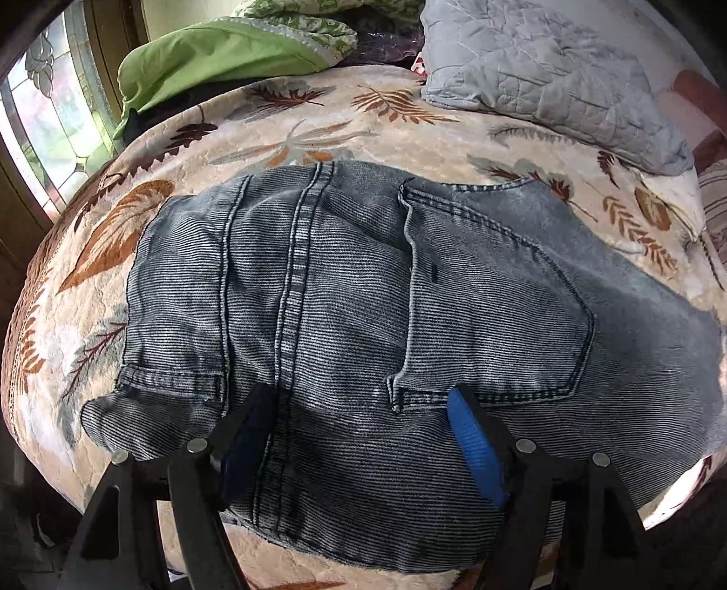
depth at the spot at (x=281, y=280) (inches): 4.6
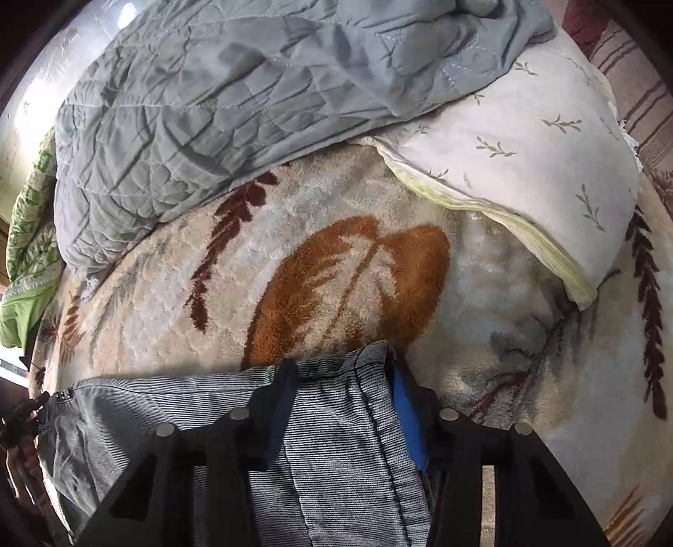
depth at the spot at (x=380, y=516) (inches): 3.7
